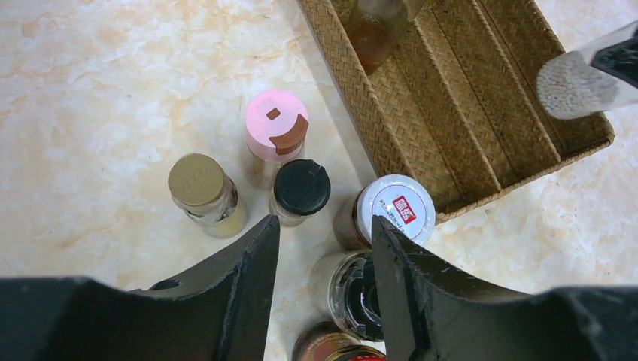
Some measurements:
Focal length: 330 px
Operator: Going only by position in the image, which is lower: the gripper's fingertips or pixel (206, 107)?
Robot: the gripper's fingertips
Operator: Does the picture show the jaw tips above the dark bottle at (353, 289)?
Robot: yes
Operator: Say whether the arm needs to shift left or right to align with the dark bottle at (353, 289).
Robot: right
